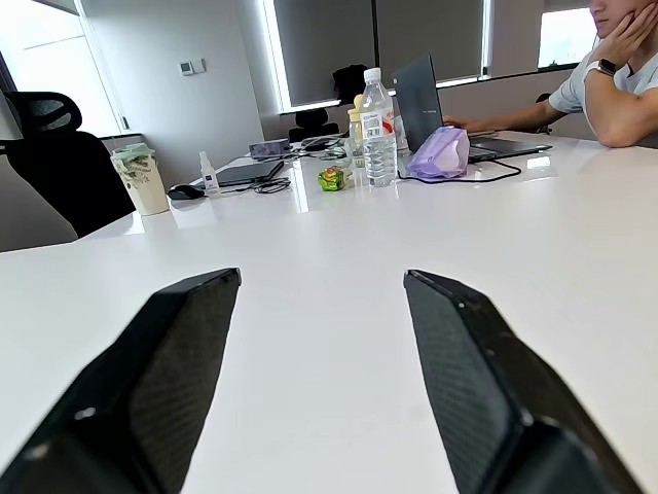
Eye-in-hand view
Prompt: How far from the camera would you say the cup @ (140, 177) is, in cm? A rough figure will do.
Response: It's about 69 cm away.

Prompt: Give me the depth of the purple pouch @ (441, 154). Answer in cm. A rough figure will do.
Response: Looks like 62 cm.

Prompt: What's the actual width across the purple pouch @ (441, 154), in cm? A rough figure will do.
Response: Close to 11 cm.

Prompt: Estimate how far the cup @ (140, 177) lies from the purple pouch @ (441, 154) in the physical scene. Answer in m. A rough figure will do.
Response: It's about 0.65 m.

